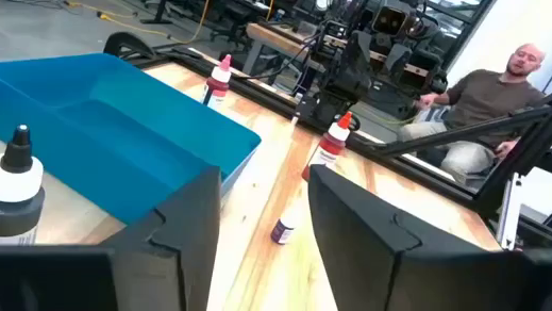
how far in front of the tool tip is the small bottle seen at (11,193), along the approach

roughly 6.0 centimetres

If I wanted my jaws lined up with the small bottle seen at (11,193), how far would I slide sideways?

left: 12.9 centimetres

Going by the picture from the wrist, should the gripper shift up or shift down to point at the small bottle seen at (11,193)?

down

